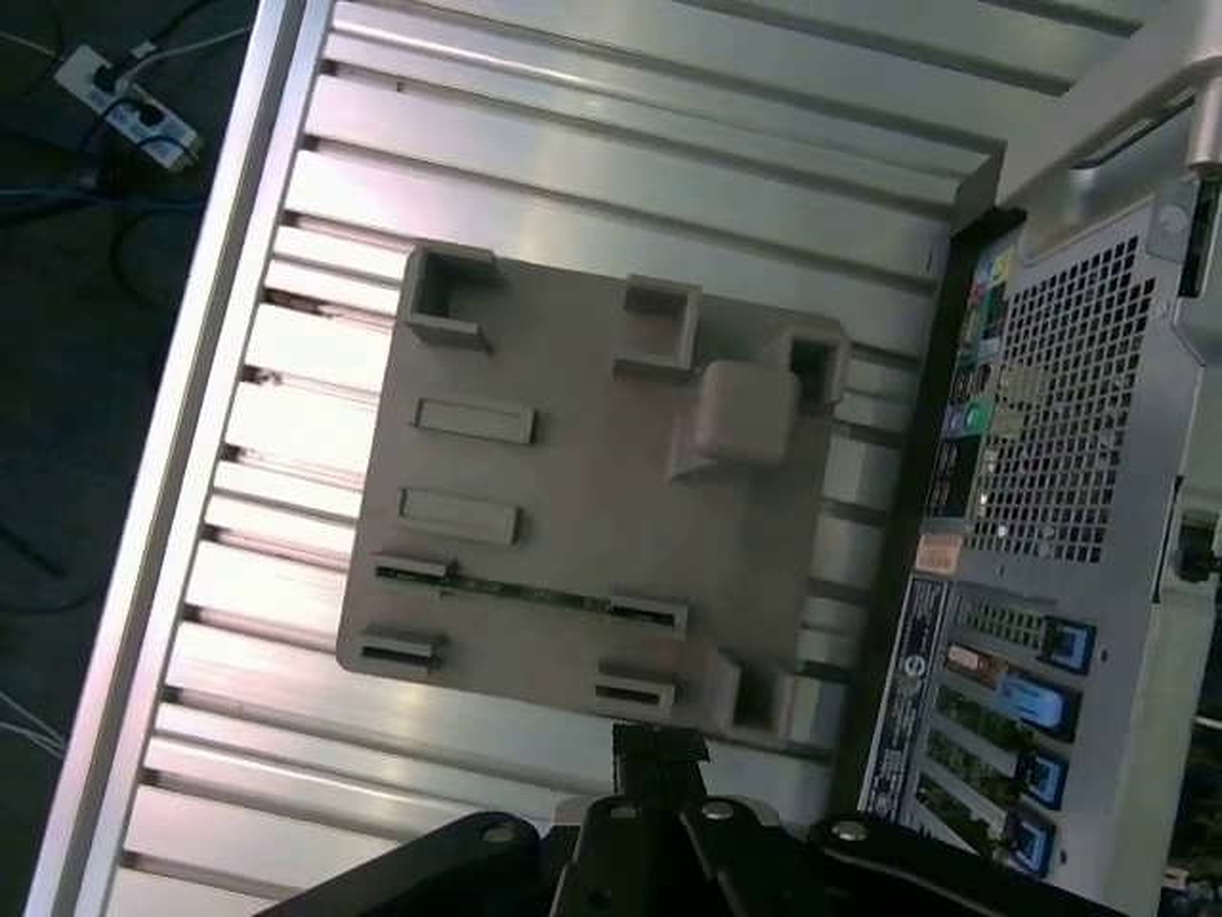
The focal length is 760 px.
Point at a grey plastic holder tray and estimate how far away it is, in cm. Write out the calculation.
Location: (596, 478)
Opposite edges: (373, 451), (815, 531)
Size in pixels = √((815 - 373)² + (531 - 451)²) = 449 px
Actual size ≈ 21.4 cm
Depth = focal length × actual size / size in pixels = 760 × 21.4 / 449 = 36.2 cm
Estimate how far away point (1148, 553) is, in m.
0.21
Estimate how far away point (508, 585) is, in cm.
35.6
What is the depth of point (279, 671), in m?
0.36
